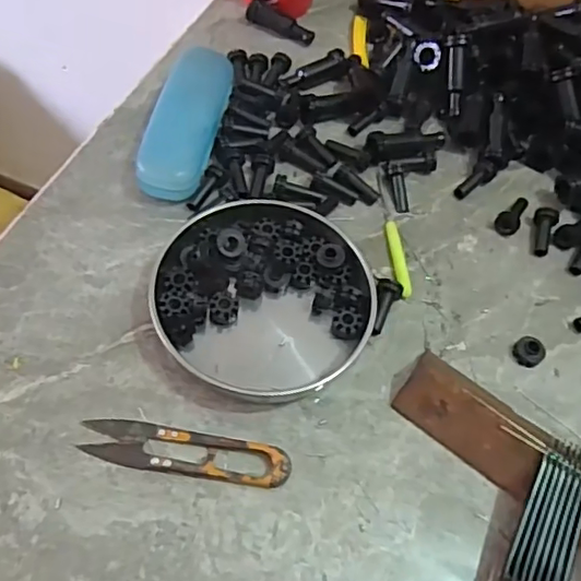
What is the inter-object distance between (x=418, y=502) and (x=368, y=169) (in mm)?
258

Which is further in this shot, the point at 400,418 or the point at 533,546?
the point at 400,418

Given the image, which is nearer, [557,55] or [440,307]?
[440,307]

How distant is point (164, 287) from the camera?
39.9 cm

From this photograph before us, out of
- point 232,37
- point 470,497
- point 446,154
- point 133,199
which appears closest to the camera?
point 470,497

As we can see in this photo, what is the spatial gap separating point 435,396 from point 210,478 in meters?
0.140

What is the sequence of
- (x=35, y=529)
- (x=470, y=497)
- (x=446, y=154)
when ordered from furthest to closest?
(x=446, y=154), (x=470, y=497), (x=35, y=529)

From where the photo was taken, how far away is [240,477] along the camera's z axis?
351 millimetres

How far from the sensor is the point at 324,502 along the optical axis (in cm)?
35.5

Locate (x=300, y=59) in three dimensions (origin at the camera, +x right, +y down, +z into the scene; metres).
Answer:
(0.009, -0.215, 0.566)

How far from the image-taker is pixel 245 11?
58.6 centimetres

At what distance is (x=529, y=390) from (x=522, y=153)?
21.0cm

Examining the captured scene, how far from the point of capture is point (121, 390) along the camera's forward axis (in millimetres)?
374

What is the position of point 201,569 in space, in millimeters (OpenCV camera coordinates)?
(-47, 145, 330)

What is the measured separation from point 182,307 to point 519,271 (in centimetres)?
24.9

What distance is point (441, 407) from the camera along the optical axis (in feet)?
1.241

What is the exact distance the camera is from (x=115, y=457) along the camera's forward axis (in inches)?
13.88

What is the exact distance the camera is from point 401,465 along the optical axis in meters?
0.372

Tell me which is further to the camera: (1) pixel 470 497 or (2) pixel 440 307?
(2) pixel 440 307

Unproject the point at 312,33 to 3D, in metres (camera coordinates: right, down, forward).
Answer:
(0.021, -0.243, 0.572)

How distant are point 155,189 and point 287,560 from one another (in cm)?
25.7

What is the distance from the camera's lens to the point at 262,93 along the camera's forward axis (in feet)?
1.681

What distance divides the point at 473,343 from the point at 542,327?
0.055 meters
